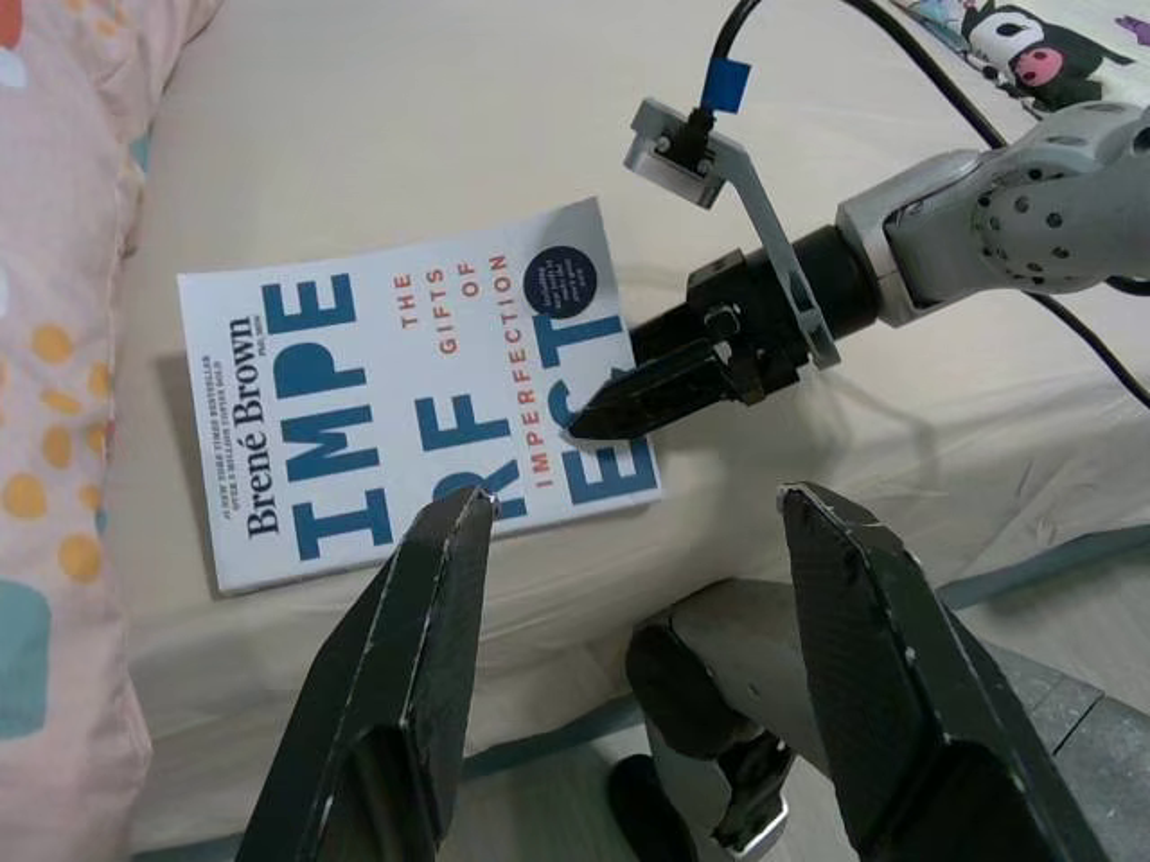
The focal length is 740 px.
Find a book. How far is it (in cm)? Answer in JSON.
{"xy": [415, 415], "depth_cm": 31.5}
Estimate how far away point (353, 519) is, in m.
0.300
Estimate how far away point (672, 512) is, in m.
0.324
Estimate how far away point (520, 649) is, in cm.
32.4
